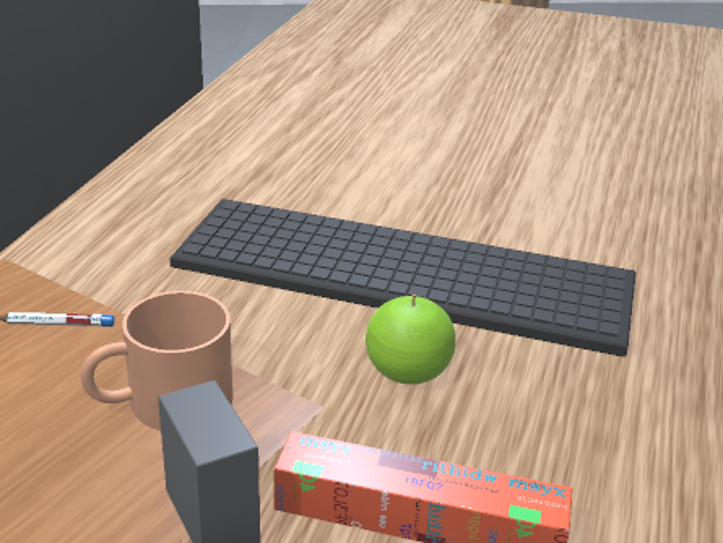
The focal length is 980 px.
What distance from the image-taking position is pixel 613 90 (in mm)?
1395

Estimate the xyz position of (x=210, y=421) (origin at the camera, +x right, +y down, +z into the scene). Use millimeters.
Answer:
(-99, 98, 635)

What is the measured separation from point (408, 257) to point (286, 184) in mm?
223

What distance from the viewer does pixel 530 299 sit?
0.904 meters

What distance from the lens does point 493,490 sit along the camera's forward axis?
0.664 m

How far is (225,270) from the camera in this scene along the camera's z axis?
0.938 meters

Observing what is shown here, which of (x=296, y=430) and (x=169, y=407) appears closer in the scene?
(x=169, y=407)

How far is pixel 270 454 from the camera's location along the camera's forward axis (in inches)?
29.13

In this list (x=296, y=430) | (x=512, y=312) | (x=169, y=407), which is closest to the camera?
(x=169, y=407)

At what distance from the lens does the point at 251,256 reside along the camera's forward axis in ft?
3.114

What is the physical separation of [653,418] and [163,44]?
1.293 meters

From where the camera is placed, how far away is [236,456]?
61.1 cm

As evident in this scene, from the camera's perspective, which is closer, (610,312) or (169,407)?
(169,407)

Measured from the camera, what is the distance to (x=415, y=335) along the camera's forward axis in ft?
2.553

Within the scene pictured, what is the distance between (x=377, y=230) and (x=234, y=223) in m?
0.147

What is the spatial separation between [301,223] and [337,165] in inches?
6.82

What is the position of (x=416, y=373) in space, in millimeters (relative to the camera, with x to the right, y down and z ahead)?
(44, 81, 787)

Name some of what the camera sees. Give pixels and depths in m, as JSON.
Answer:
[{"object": "box", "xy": [424, 499], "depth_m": 0.654}, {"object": "mug", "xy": [166, 368], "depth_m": 0.721}, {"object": "pencil", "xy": [57, 319], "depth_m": 0.861}]
